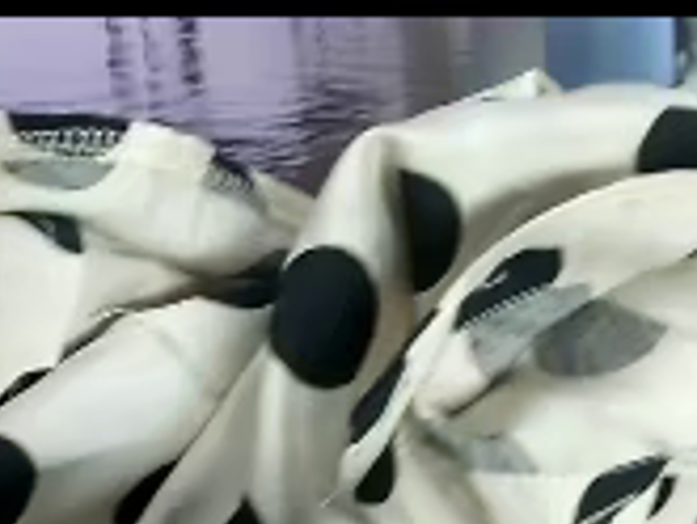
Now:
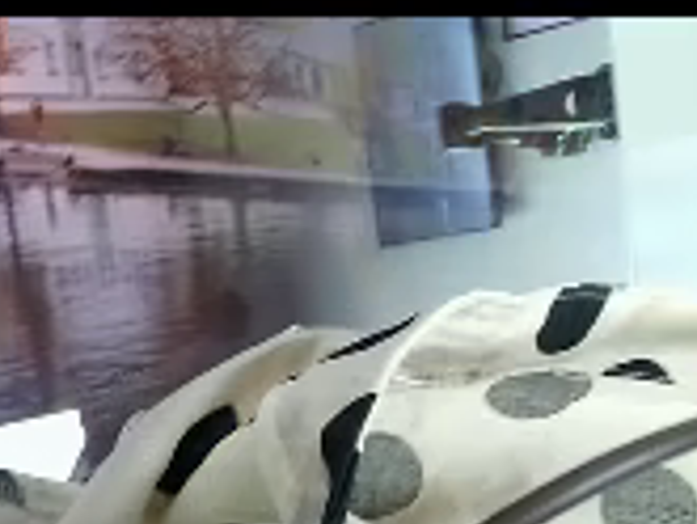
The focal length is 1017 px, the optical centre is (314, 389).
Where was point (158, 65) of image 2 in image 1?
out of view
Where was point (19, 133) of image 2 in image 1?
out of view
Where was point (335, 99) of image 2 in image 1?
out of view
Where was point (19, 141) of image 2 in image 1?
out of view
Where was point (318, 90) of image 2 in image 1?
out of view
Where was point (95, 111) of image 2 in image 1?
out of view
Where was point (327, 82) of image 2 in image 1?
out of view
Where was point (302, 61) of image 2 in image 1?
out of view
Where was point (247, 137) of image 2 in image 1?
out of view
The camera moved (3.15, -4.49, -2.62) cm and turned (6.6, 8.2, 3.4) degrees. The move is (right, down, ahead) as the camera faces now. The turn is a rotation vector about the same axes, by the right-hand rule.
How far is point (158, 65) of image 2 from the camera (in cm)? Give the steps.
Match in image 1: out of view, so can't triangulate
Depth ≈ 39.2 cm
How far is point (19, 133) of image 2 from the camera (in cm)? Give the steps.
Match in image 1: out of view, so can't triangulate
Depth ≈ 32.9 cm
